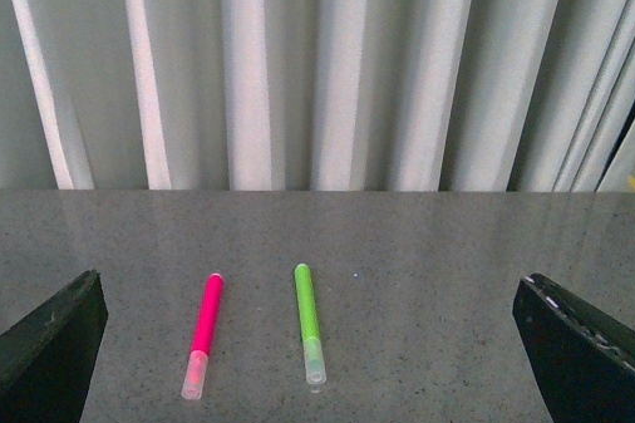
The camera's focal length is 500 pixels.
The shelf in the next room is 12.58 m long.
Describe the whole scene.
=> Two brightly coloured pen-like sticks, one pink and one green, lie on a dark grey speckled surface. Behind them is a pale grey backdrop with vertical folds. Two black gripper fingers reach in from the left and right edges.
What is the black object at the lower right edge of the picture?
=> It is one of the gripper's fingers.
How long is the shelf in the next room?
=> The shelf in the next room is 12.58 m long.
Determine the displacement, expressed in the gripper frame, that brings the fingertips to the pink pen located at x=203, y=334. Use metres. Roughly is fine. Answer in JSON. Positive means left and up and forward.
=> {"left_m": 0.06, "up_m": -0.27, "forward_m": 0.23}
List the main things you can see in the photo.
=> Two markers, a dark speckled surface, a pale curtain-like backdrop, black gripper fingers
